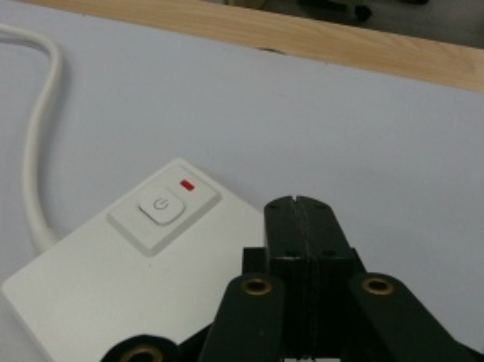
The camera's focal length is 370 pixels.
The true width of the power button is 1.3 cm.
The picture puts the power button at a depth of 14.4 cm.
